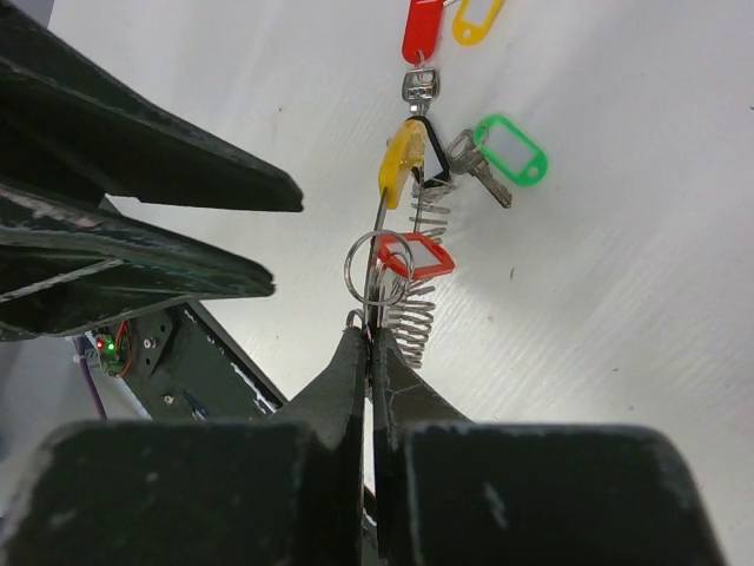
<question>Judging by the photo, is the yellow tag @ (475,18) left of the gripper fingertips or right of them?</question>
<answer>right</answer>
<question>Where is the green-tagged key @ (509,150) vertically in the frame compared to the yellow tag @ (475,18), up or down?</question>
<answer>down</answer>
<question>Tell me: which way should the gripper move sideways to avoid the red tag @ (422,40), left or right?</question>
<answer>left</answer>
